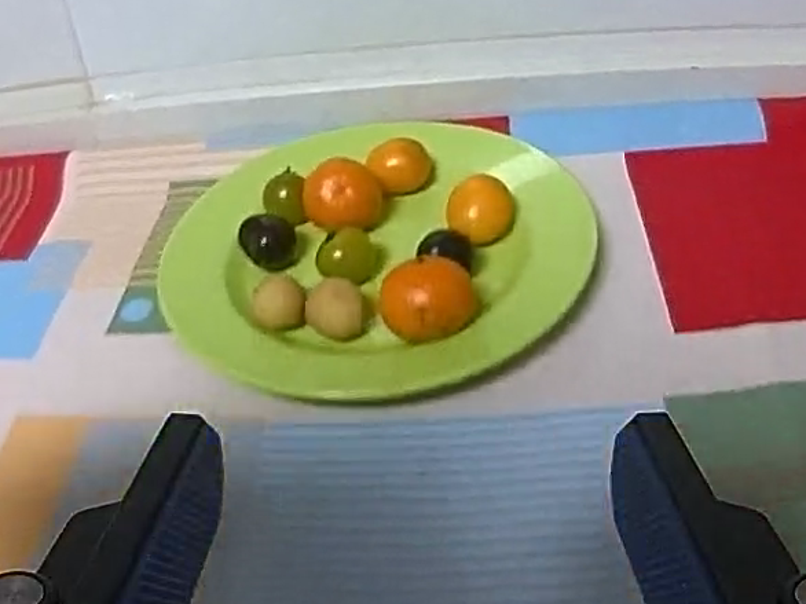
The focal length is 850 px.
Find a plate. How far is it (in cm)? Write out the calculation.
Location: (530, 277)
Edges: (158, 301), (596, 224)
Size in the image = sqrt((596 - 158)^2 + (301 - 224)^2) = 445 px
Actual size ≈ 21.5 cm
Distance from the camera = focal length * actual size / size in the image = 850 * 21.5 / 445 = 41.1 cm
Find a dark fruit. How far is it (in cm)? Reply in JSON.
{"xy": [270, 240], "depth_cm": 41.5}
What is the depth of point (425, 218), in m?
0.449
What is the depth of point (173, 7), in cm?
49.8
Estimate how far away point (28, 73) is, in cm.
52.8
